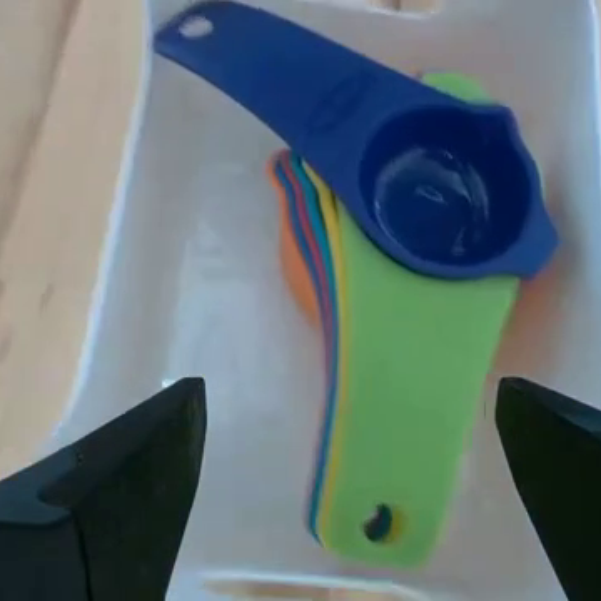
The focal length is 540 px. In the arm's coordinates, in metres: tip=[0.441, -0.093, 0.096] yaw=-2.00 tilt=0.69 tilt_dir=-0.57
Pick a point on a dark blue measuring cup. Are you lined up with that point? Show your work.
Dark blue measuring cup: at (421, 159)
Where the gripper would land if it went straight down: (332, 418)
Offset right in the image ≈ 0.028 m
Offset up in the image ≈ 0.079 m
Image right, in the arm's axes = (cos(yaw), sin(yaw)) = (cos(-2.00), sin(-2.00)) = (-0.416, -0.909)
Image up, in the arm's axes = (-sin(yaw), cos(yaw)) = (0.909, -0.416)
Move = offset right × image right + offset up × image up = 0.028 × (-0.416, -0.909) + 0.079 × (0.909, -0.416) = (0.060, -0.058) m
New position = tip + move = (0.441, -0.093) + (0.060, -0.058) = (0.501, -0.151) m
Distance to move = √(0.060² + (-0.058)²) = 0.083 m
Lined up (within 0.02 m)? 0.083 ≥ 0.02, so no
